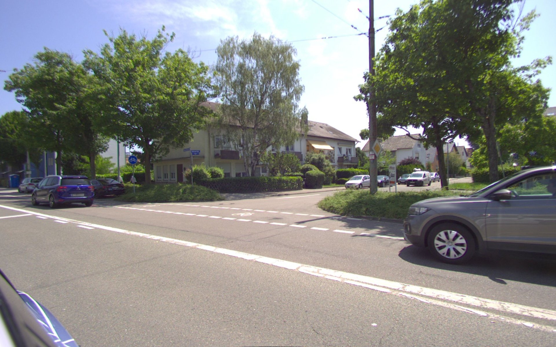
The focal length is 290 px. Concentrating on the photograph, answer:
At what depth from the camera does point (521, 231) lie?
4064 millimetres

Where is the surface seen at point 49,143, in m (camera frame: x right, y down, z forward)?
(-25.84, -3.27, 33.30)

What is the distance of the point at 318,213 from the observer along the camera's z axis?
11773 mm

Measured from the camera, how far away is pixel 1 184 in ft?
176

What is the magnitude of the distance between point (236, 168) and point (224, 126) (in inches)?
292

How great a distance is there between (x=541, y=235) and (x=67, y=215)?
1421cm

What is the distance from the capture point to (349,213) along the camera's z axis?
10847 mm

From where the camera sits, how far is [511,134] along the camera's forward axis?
993 inches

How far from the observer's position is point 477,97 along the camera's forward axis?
984 centimetres

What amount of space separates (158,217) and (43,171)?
178 feet

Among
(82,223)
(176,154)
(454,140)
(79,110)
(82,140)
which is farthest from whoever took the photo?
(176,154)

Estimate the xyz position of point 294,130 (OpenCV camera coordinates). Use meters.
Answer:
(1.75, -3.54, 24.93)

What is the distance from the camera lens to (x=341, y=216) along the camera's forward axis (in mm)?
10813

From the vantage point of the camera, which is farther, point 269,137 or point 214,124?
point 214,124

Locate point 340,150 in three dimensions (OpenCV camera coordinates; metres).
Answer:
(10.94, -3.52, 46.92)

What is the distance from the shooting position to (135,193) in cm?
2142

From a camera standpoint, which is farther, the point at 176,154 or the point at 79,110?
the point at 176,154

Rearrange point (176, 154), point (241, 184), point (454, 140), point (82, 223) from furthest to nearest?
point (176, 154)
point (241, 184)
point (454, 140)
point (82, 223)

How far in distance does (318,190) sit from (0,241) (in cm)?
2556

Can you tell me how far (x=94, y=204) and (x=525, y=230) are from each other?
16.7 metres

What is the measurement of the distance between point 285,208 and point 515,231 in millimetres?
9865

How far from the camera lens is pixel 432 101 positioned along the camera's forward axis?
1073 centimetres

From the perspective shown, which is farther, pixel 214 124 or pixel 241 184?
pixel 214 124
